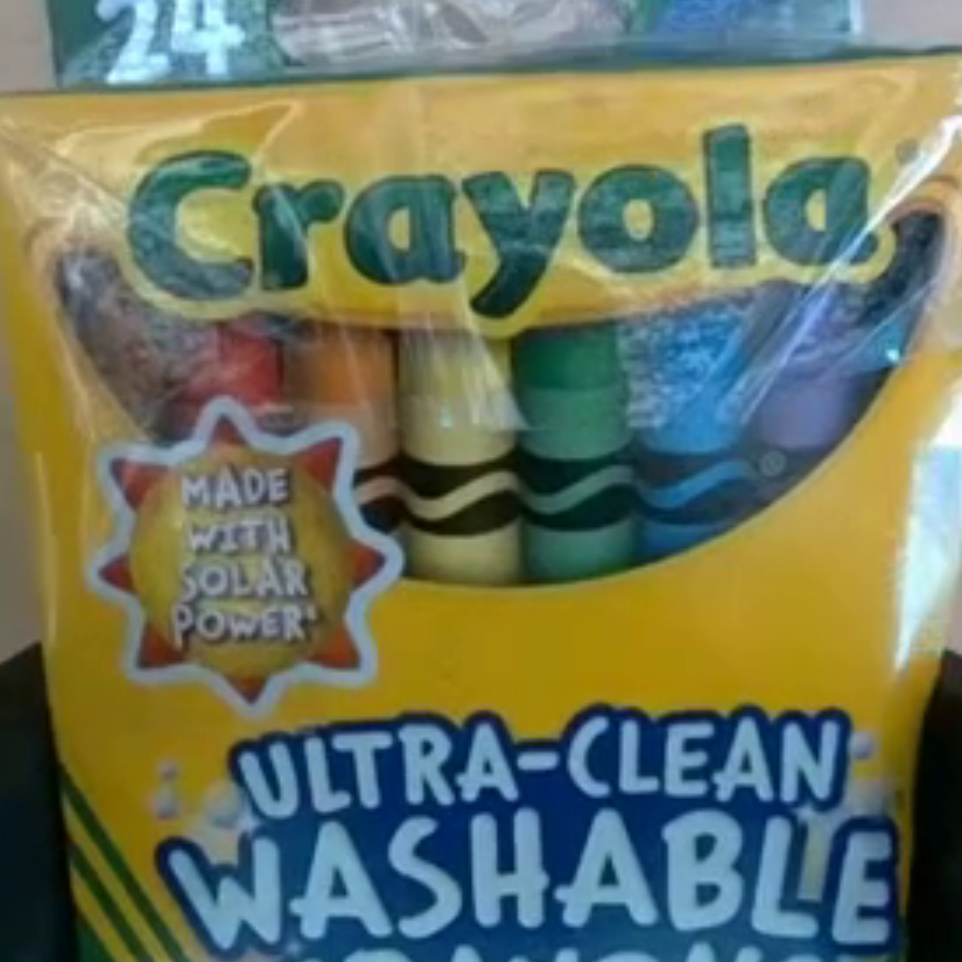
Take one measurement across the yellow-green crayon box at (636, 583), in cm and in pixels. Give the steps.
Actual size ~ 6.4 cm
Edge pixels: (48, 611), (957, 568)
Size in pixels = sqrt((957 - 48)**2 + (611 - 568)**2) = 910 px
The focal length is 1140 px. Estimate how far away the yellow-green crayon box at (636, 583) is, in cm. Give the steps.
Depth = focal length * actual size / size in pixels = 1140 * 6.4 / 910 = 8.0 cm
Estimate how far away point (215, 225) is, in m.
0.075
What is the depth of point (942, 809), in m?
0.080
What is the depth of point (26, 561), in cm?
10.6
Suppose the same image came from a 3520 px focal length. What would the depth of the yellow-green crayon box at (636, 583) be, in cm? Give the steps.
Depth = focal length * actual size / size in pixels = 3520 * 6.4 / 910 = 24.8 cm
